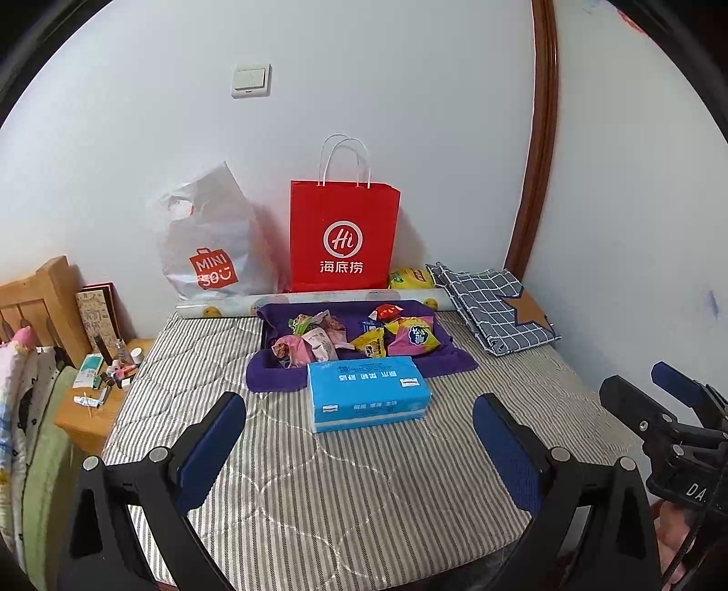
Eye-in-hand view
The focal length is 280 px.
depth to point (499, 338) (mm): 535
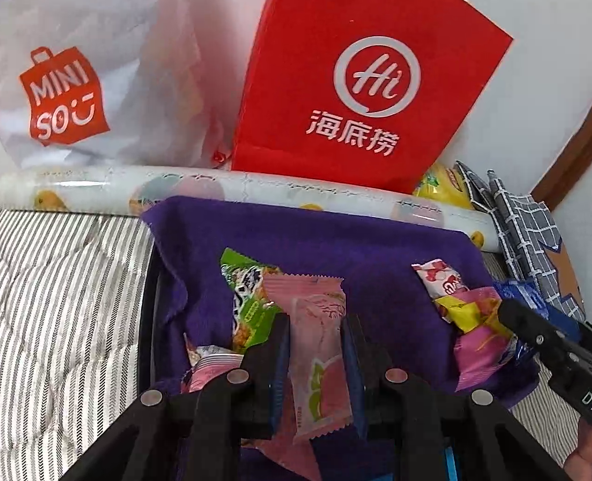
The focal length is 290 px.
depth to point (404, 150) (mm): 286
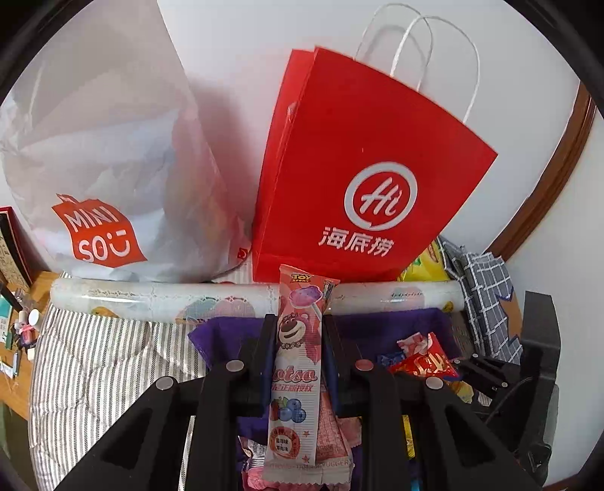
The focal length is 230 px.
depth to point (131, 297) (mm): 188
